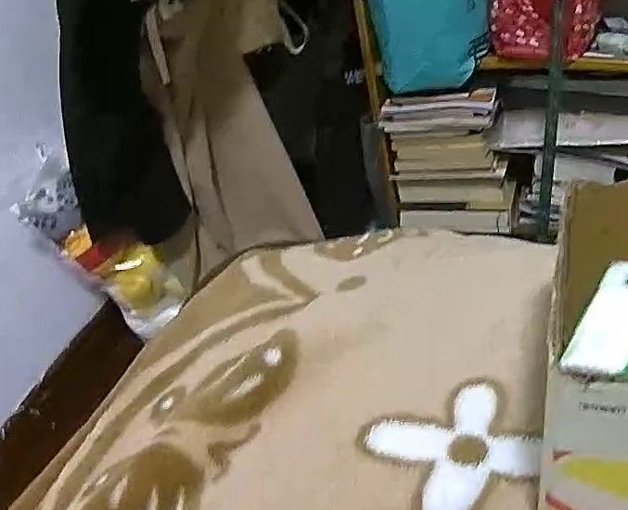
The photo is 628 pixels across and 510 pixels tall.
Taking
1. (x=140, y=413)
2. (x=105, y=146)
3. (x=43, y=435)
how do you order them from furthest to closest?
(x=43, y=435)
(x=105, y=146)
(x=140, y=413)

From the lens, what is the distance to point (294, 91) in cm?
108.6

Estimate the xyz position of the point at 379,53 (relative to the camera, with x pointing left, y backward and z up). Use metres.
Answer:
(-0.094, -0.928, 0.343)

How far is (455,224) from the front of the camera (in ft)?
3.443

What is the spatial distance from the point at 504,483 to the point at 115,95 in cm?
85.0

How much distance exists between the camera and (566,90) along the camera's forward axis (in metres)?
0.899

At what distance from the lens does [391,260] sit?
443 mm

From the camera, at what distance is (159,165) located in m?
0.971

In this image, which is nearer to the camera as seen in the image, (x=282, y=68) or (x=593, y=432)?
(x=593, y=432)

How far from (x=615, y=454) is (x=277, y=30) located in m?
0.964

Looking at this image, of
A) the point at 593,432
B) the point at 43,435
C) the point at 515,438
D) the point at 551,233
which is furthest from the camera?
the point at 43,435

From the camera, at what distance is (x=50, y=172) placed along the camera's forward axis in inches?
39.38

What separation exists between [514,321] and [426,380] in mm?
74

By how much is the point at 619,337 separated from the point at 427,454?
145 mm

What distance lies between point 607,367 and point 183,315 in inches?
15.65

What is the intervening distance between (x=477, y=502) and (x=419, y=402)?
0.248 ft

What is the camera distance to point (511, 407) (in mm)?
290

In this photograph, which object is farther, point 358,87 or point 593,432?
point 358,87

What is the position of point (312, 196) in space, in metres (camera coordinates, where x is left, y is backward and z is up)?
(0.006, -1.185, 0.121)

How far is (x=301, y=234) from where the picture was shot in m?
1.087

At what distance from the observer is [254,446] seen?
32.1cm

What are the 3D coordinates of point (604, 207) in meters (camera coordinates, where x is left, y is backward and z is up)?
(-0.144, -0.264, 0.029)

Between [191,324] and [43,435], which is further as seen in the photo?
[43,435]
